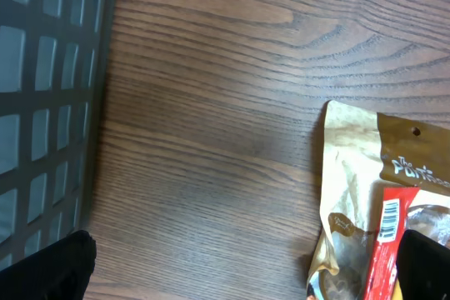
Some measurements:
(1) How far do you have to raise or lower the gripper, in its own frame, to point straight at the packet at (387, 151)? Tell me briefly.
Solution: Move 2.1 cm down.
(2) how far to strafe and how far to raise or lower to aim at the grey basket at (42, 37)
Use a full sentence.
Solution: Pointing the fingers straight at the grey basket calls for a shift of 10.4 cm to the left and 6.4 cm up.
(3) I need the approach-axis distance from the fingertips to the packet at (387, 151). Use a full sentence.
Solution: Counting only the direction the gripper points, the packet at (387, 151) is ahead of the jaw tips by 11.9 cm.
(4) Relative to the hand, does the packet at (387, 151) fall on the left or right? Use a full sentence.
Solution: Compared with the jaws, the packet at (387, 151) is off to the right.
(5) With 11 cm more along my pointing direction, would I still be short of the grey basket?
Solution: no
